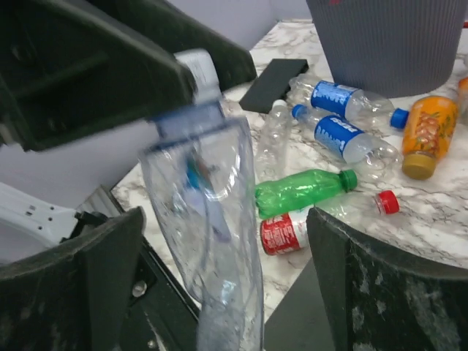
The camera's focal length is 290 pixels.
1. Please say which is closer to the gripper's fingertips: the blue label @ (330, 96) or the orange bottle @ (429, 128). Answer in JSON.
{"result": "orange bottle"}
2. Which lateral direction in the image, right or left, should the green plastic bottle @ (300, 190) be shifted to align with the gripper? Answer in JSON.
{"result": "left"}
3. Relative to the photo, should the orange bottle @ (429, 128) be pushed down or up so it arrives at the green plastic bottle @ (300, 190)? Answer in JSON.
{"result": "down"}
